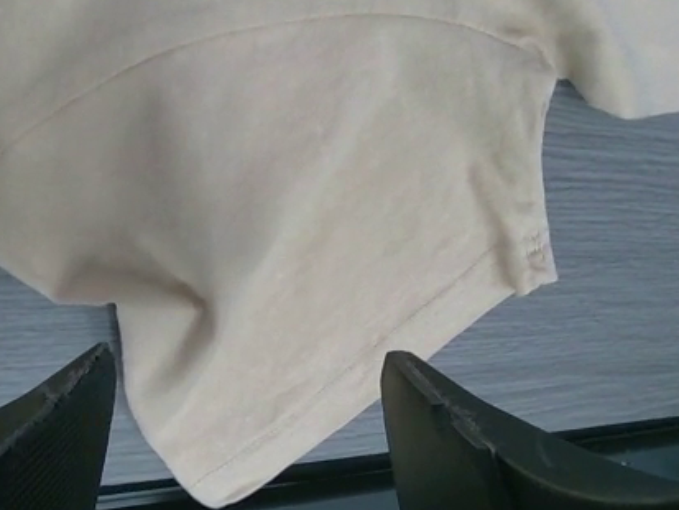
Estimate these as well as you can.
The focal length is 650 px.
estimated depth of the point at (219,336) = 22.4 centimetres
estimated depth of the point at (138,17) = 18.0 centimetres
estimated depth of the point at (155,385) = 21.6 centimetres
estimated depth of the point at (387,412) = 14.7 centimetres
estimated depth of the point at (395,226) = 24.6 centimetres
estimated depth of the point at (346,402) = 26.1 centimetres
